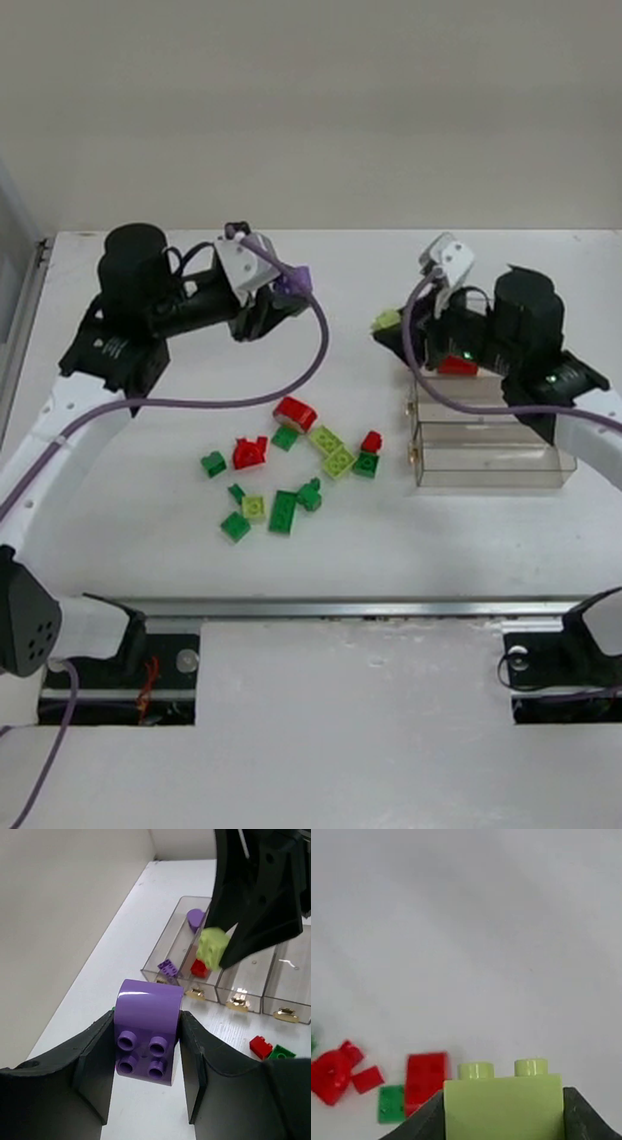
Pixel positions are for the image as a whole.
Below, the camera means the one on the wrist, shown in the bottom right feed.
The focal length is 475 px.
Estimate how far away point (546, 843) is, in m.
0.564
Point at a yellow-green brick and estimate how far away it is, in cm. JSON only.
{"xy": [504, 1111], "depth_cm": 12.6}
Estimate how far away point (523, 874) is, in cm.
53.9
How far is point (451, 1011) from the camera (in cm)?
45.3
